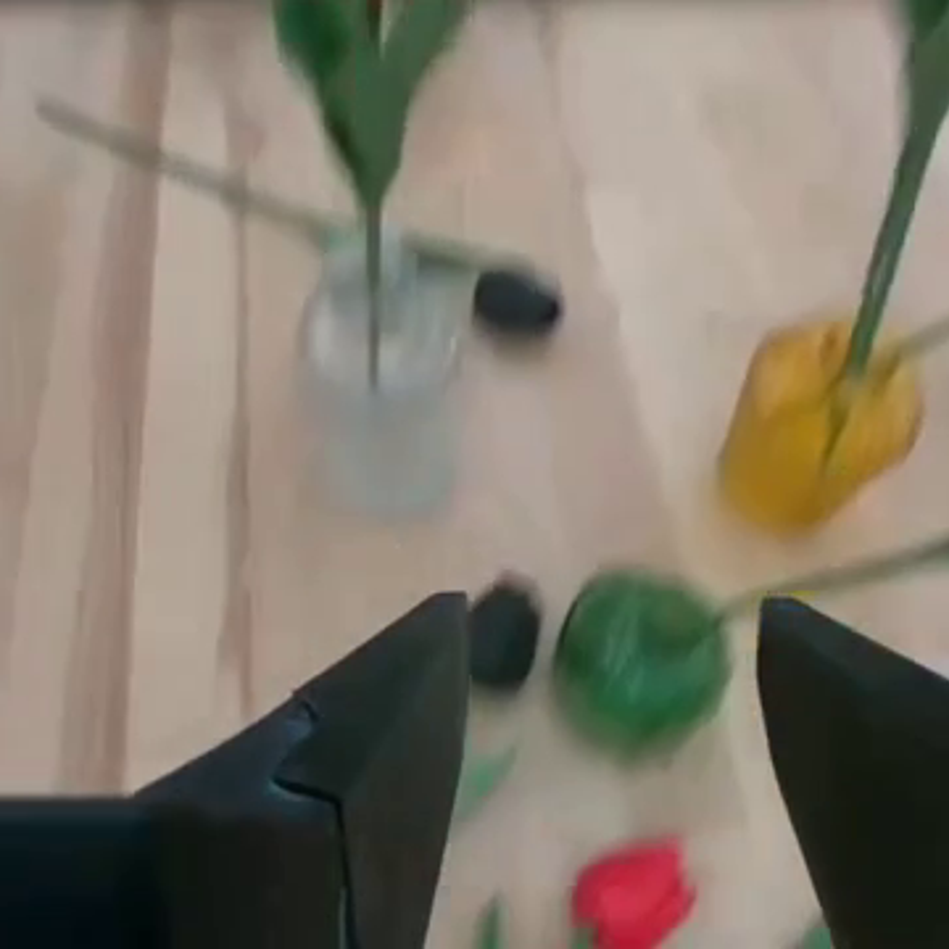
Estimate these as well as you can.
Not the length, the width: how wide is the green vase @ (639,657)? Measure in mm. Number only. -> 61
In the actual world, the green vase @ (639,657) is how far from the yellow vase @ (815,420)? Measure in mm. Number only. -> 116
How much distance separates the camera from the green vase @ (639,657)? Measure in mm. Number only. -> 293
